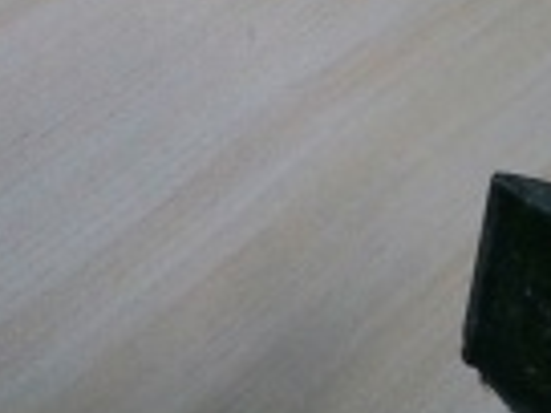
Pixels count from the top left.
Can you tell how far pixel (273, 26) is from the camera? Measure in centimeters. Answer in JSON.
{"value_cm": 17.4}
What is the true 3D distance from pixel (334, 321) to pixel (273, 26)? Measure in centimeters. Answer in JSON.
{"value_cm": 5.9}
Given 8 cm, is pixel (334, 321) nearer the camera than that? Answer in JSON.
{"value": false}
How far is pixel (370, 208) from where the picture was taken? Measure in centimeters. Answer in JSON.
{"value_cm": 16.4}
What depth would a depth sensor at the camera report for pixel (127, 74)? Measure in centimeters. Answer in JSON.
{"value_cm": 16.1}
